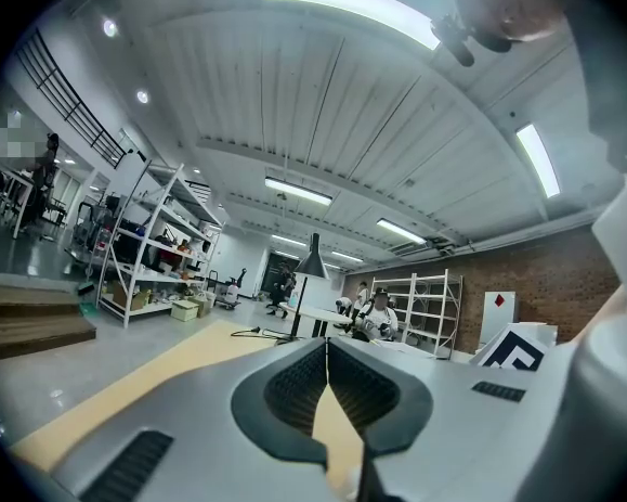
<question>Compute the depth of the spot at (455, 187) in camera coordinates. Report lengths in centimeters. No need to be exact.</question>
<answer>About 194 centimeters.</answer>
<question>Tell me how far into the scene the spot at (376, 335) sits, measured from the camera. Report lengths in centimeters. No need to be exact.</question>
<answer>Close to 188 centimeters.</answer>
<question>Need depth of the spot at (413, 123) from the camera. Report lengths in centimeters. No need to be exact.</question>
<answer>It's about 139 centimeters away.</answer>
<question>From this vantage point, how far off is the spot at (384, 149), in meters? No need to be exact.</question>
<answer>Around 1.89 meters.</answer>
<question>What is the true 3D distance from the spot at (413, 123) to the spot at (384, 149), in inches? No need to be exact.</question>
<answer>It comes to 21 inches.</answer>
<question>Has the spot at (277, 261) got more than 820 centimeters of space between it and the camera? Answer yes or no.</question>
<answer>no</answer>
